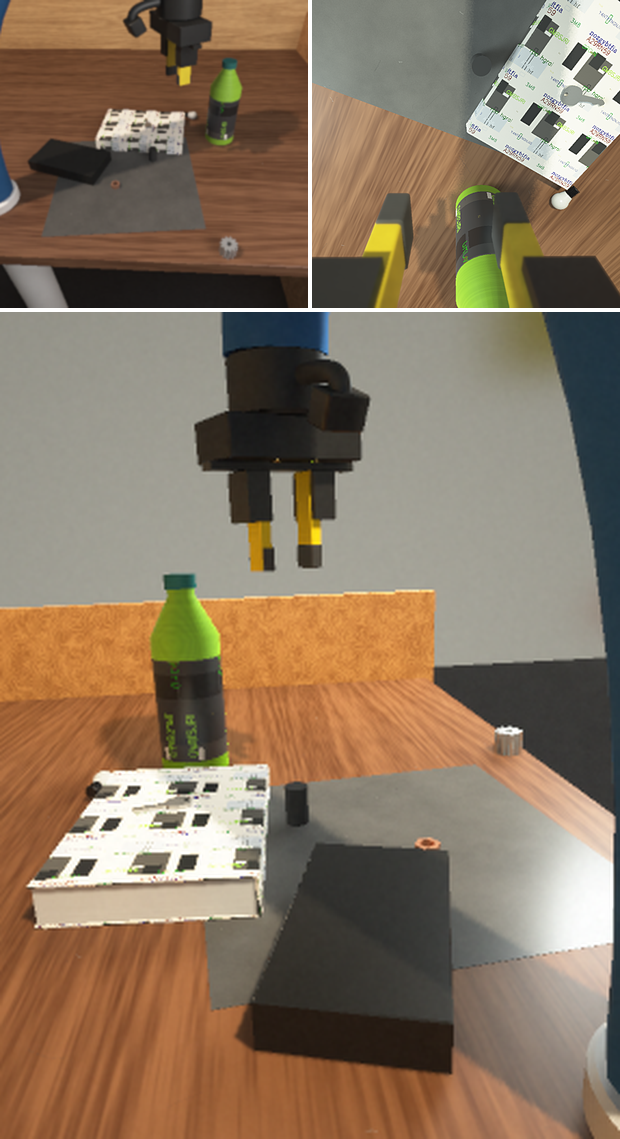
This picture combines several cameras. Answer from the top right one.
<question>The bulb seen at 564,198 nearer to the lens than the key seen at 577,96? Answer in JSON.</question>
<answer>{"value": false}</answer>
<question>Could you check which is nearer to the camera, the point at 617,246 or the book seen at 559,59? Answer in JSON.</question>
<answer>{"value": "book seen at 559,59"}</answer>
<question>How much distance separates the camera from the cap seen at 480,64? Use centimetres. Answer in JSON.</question>
<answer>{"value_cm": 24.3}</answer>
<question>Give me the depth of the bottle seen at 477,251. Use centimetres. Answer in JSON.</question>
<answer>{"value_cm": 23.7}</answer>
<question>What is the distance between the camera and the point at 451,10? Use centimetres. Answer in JSON.</question>
<answer>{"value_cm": 25.1}</answer>
<question>Let me know the depth of the point at 459,207. Use centimetres. Answer in JSON.</question>
<answer>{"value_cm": 31.8}</answer>
<question>If I'm looking through this camera, how far away is the point at 360,131? Use centimetres. Answer in JSON.</question>
<answer>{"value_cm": 29.9}</answer>
<question>From this vantage point, how far off is the point at 617,15? Use centimetres. Answer in JSON.</question>
<answer>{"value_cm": 23.4}</answer>
